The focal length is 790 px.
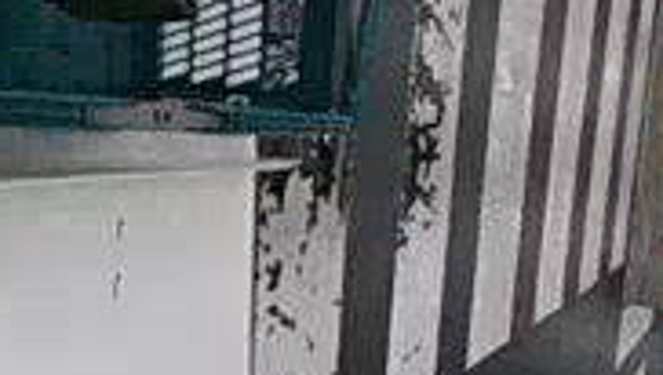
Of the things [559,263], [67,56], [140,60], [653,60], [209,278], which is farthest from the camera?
[653,60]

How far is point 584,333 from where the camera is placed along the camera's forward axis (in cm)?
520.1

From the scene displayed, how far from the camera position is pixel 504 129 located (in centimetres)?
332.2

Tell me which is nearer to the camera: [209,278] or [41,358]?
[41,358]

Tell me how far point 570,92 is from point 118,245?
390.6 cm

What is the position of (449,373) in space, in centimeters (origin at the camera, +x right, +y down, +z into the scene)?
(47.4, 74.5, 310.2)

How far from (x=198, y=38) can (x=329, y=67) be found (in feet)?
0.33

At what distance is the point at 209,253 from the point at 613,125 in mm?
4959

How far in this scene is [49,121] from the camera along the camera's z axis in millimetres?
290

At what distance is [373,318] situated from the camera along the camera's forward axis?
8.208ft

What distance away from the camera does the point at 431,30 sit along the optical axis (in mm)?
2618

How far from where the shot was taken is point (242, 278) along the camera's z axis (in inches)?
25.65

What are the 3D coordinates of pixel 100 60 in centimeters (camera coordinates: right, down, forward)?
(-13.1, -7.3, 50.6)

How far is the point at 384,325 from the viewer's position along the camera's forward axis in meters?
2.57

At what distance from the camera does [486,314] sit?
338.6 cm

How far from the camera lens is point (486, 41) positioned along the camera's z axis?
9.895 ft

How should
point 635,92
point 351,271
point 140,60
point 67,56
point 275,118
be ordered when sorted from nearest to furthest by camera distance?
point 275,118 < point 67,56 < point 140,60 < point 351,271 < point 635,92

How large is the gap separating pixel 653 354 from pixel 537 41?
633.6 cm

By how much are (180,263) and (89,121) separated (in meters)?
0.30

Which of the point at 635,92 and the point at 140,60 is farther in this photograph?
the point at 635,92

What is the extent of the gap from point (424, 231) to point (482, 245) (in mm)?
607

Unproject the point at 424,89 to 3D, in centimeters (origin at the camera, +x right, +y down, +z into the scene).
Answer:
(31.2, -32.1, 261.5)

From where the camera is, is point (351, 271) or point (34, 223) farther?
point (351, 271)
